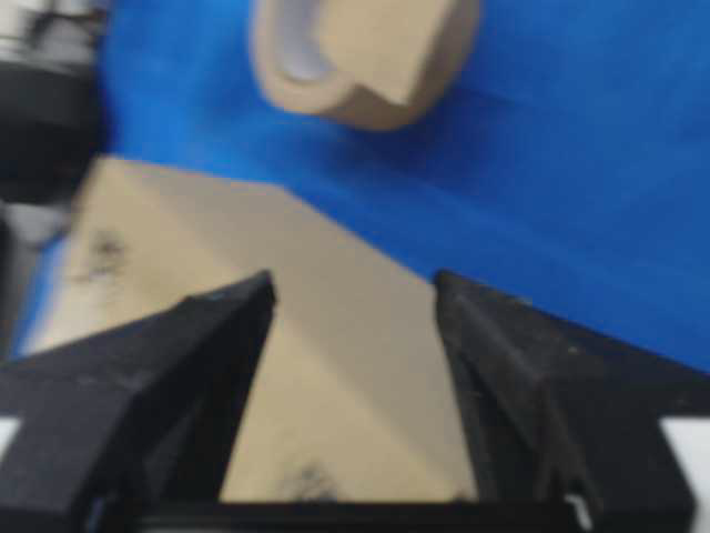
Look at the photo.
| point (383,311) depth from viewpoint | 10.0 inches |
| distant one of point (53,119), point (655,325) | Point (53,119) |
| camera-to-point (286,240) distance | 11.4 inches |
